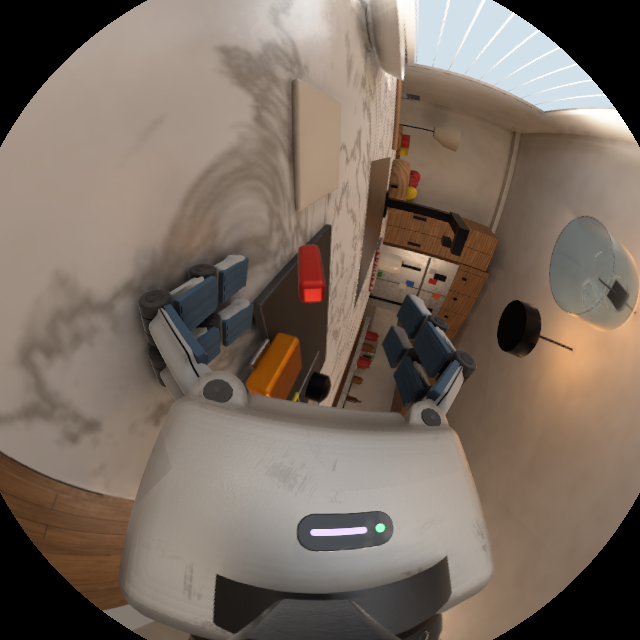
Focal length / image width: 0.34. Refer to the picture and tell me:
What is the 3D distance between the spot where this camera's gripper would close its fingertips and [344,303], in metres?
0.483

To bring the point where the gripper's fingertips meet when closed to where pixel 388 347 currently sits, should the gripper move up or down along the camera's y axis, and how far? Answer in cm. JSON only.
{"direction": "down", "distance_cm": 3.2}

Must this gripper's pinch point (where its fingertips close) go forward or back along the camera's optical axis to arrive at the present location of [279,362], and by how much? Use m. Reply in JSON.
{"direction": "forward", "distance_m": 0.021}

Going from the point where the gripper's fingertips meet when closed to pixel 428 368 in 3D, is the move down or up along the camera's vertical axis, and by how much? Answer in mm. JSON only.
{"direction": "down", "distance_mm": 37}

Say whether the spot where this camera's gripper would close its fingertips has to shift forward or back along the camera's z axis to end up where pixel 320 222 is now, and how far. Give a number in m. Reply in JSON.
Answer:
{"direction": "forward", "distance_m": 0.116}

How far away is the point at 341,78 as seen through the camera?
0.164 m

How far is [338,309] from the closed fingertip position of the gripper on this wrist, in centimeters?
40.9

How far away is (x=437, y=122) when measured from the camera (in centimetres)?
197.4

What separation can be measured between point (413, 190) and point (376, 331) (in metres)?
4.178

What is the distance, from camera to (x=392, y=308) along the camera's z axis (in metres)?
3.790

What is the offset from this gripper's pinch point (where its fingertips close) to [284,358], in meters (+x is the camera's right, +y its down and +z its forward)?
(-0.027, 0.042, 0.024)

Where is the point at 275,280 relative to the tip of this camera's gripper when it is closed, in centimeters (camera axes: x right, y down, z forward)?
(-3.7, -2.3, 3.8)

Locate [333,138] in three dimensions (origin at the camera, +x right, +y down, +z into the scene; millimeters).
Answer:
(16, -215, 197)

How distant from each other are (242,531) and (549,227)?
2944 mm

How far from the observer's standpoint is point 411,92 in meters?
1.573

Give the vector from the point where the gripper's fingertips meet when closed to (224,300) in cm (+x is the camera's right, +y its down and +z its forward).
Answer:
(-5.0, 0.0, -3.6)

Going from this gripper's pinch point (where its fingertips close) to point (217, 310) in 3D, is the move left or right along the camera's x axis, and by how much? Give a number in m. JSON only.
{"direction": "left", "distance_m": 0.064}

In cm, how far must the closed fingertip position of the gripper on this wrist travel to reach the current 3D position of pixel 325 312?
23.0

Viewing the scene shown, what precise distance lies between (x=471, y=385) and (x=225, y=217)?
3596 millimetres

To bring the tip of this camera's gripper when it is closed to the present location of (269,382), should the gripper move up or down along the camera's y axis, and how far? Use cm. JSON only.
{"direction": "down", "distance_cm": 5.8}
